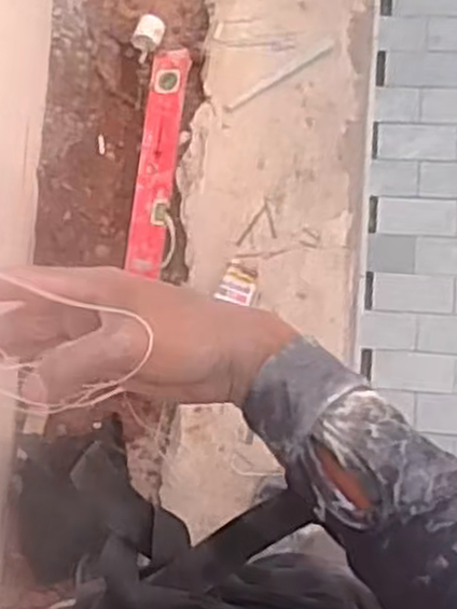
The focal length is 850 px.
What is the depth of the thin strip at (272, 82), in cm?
141.8
